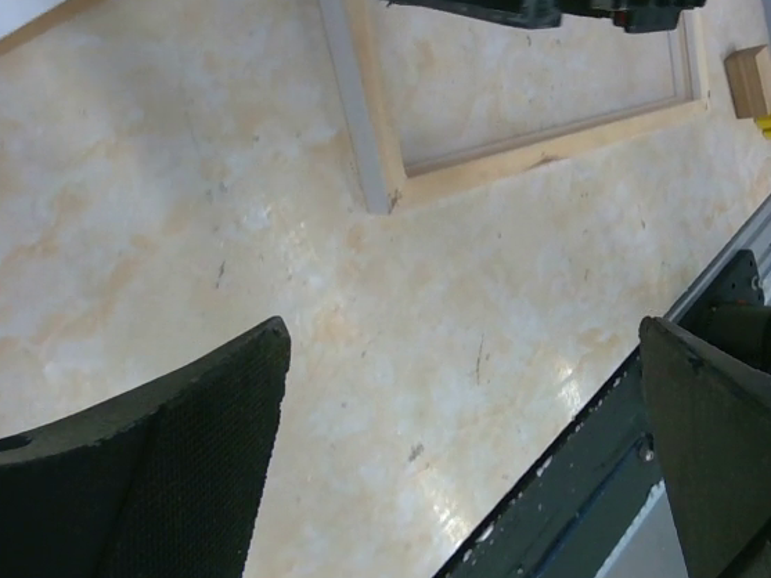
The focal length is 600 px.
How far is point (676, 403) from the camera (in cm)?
12.2
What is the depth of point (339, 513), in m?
0.324
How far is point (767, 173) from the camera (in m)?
0.630
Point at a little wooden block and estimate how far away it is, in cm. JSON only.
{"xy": [745, 76], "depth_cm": 55.6}
